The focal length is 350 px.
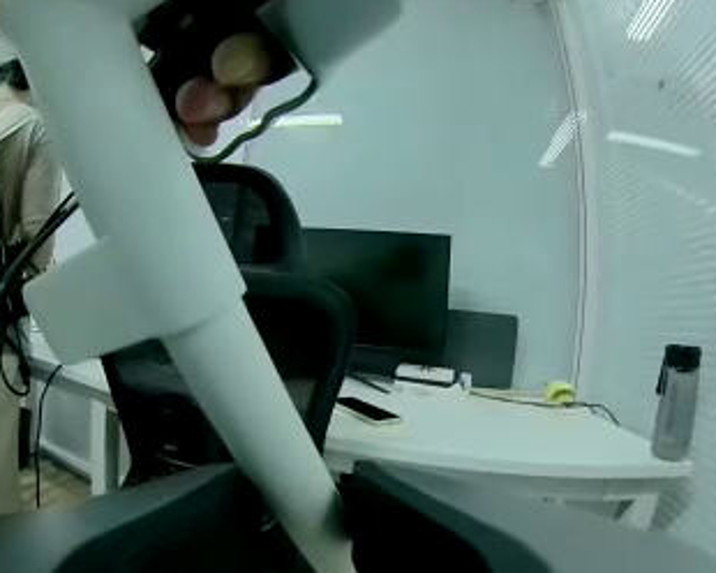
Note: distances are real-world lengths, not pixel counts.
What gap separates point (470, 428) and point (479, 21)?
1535 millimetres

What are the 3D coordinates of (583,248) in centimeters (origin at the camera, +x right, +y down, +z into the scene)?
(77.0, -12.8, 110.9)

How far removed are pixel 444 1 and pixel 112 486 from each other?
6.874ft

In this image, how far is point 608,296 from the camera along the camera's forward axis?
3.171 feet

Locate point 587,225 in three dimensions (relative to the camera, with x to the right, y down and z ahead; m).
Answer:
(0.787, -0.205, 1.100)

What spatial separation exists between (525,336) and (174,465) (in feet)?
3.506

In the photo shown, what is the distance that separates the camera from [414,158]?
4.016 ft

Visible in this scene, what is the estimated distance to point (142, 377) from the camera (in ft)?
1.869

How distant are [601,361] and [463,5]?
58.35 inches

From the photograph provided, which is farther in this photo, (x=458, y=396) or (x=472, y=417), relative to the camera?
(x=458, y=396)

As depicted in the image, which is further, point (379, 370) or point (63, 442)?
point (63, 442)

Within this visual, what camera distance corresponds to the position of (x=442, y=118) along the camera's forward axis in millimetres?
1227

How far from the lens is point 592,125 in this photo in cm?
109.1

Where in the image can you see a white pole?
[181, 278]

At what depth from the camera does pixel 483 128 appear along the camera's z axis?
120.5cm

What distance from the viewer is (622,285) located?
0.894 m

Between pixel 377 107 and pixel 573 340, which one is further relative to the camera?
pixel 377 107

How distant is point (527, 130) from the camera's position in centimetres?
118.5
